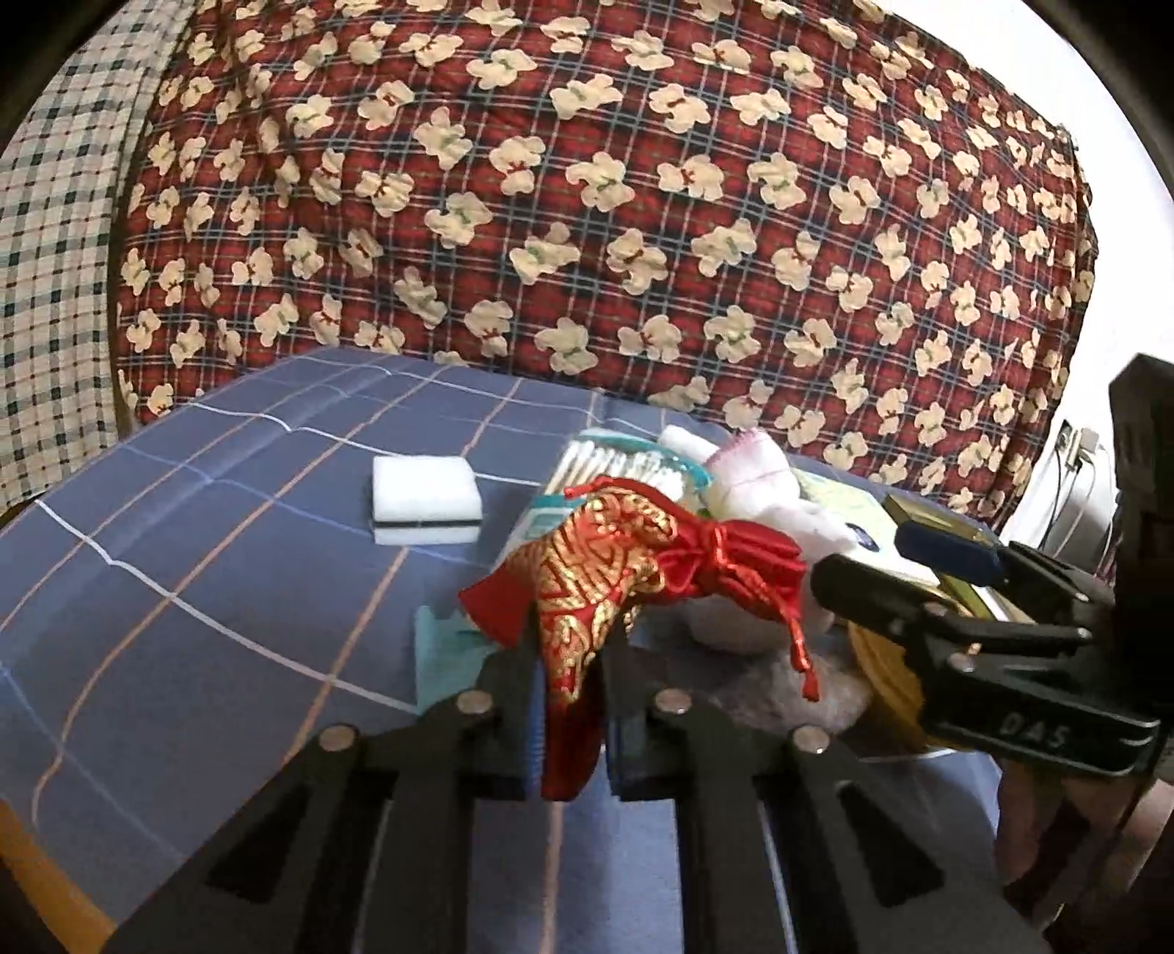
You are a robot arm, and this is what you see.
Query: Identify whichever of the white-and-pink towel and the red-and-gold brocade pouch lies farther from the camera.
Result: the white-and-pink towel
Query: How far is the white sponge block from me, looking through this camera (cm)?
Result: 21.9 cm
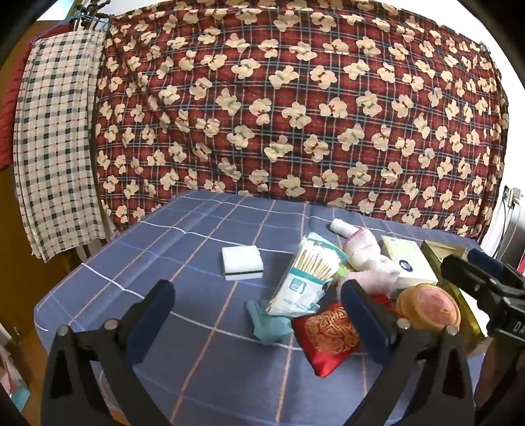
Query: Identify whichever of the teal cloth and the white sponge lies farther from the camera.
Result: the white sponge
Query: How far is the blue checked tablecloth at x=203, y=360 from me, looking through this camera (cm)?
Result: 16.7 cm
